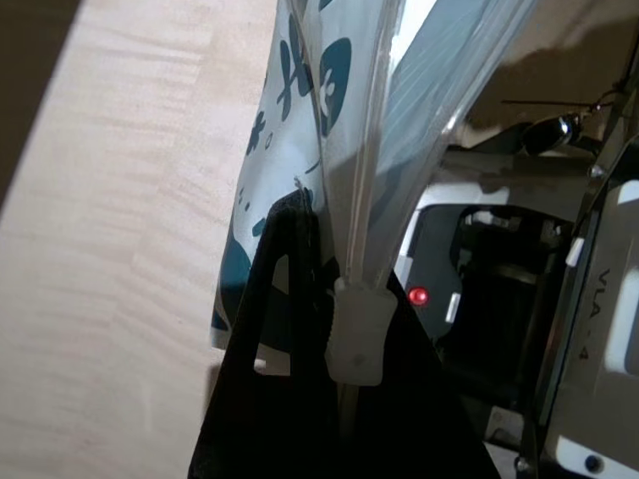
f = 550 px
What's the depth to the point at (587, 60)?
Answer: Roughly 1.066 m
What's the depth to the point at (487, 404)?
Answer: Roughly 0.816 m
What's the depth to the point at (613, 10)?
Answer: Roughly 1.082 m
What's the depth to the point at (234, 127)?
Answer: Roughly 0.286 m
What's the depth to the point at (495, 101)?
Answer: Roughly 1.050 m
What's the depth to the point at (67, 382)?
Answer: Roughly 0.271 m
